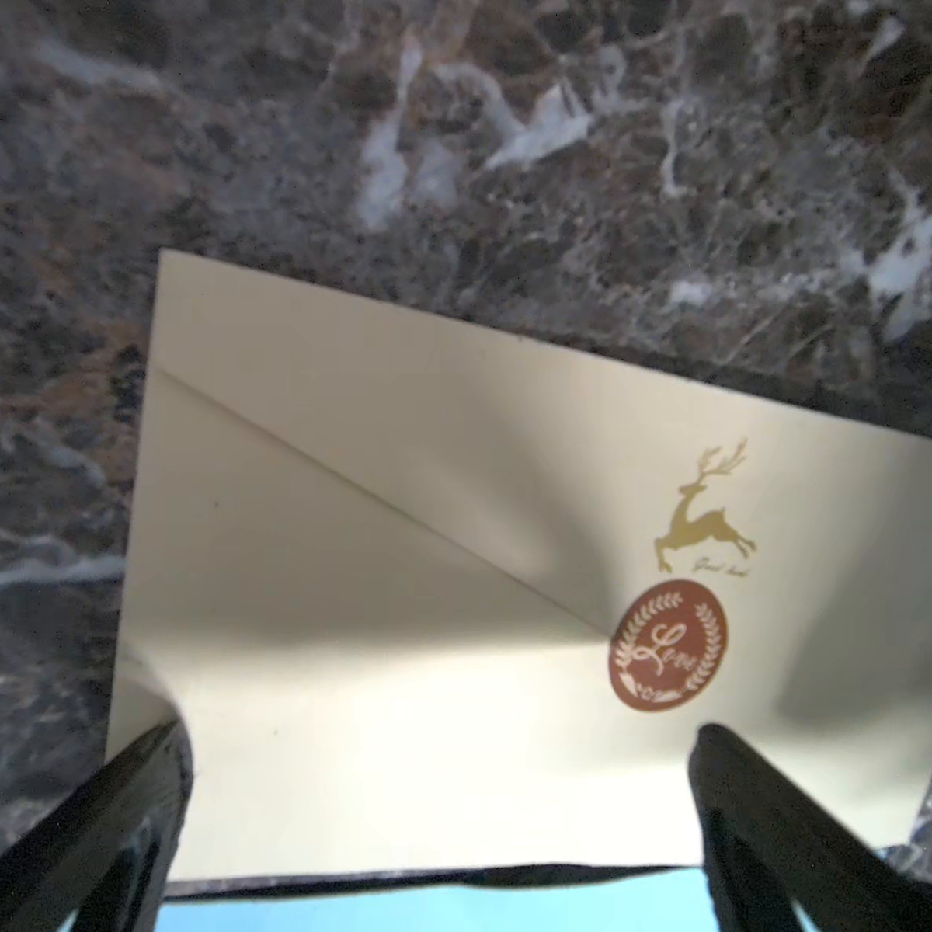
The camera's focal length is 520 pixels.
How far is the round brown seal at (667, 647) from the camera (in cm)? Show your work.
Actual span ≈ 3.0 cm
Opposite edges: (634, 708), (702, 585)
Span in pixels = √((702 − 634)² + (708 − 585)²) = 141 px
Distance = focal length × actual span / span in pixels = 520 × 3.0 / 141 = 11.1 cm
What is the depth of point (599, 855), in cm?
12.6
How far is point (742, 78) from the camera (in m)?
0.095
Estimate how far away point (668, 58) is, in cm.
9.1
